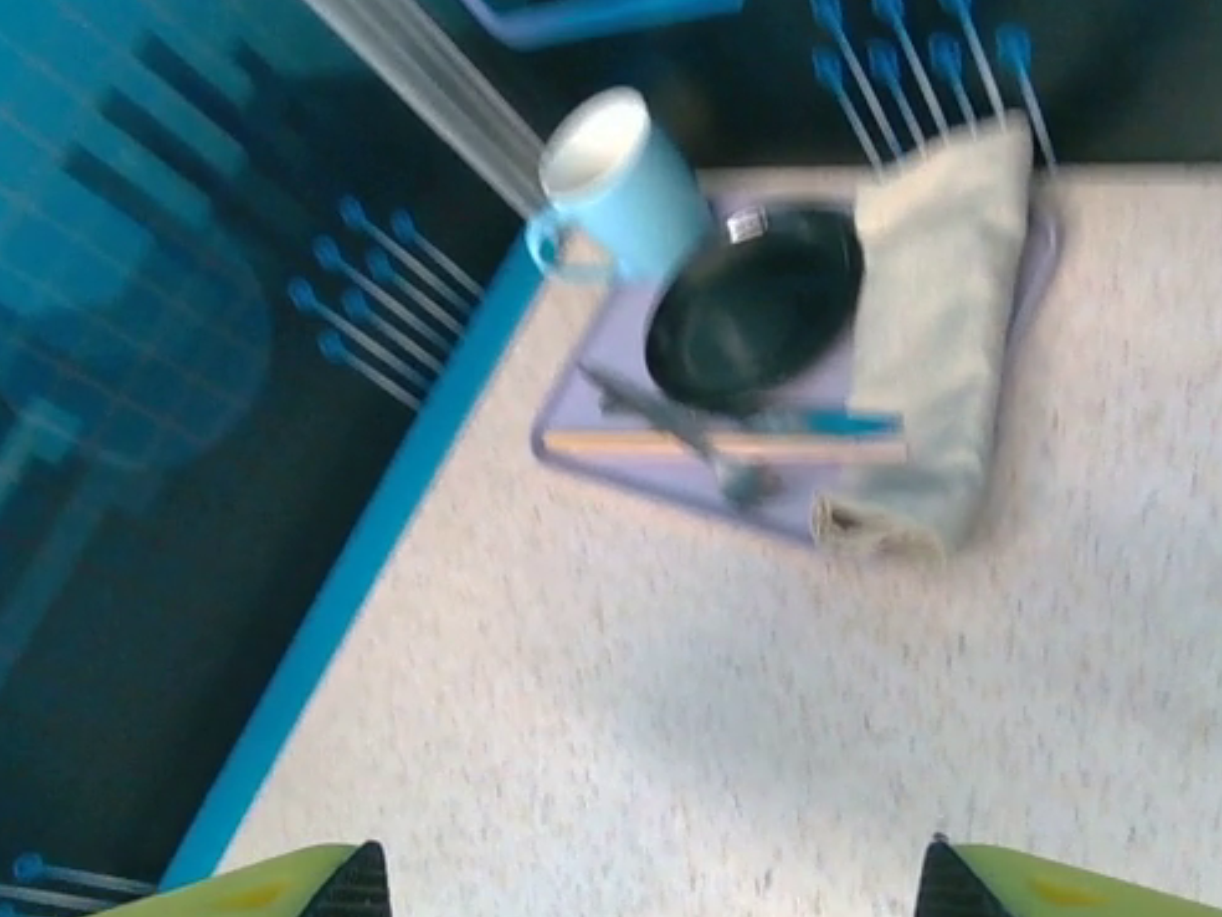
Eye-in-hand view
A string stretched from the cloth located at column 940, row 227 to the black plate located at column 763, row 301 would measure 11.6 cm.
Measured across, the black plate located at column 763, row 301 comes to 15.2 cm.
